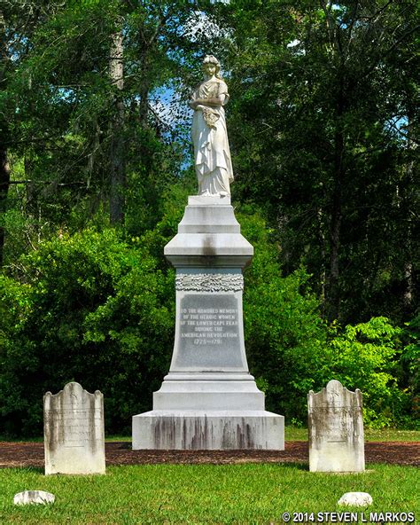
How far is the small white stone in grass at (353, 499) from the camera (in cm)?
939.1
